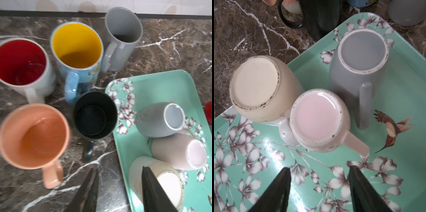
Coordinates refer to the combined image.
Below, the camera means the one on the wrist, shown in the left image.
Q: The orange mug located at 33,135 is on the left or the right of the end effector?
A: left
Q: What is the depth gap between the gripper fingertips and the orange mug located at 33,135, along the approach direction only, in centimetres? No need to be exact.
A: 13 cm
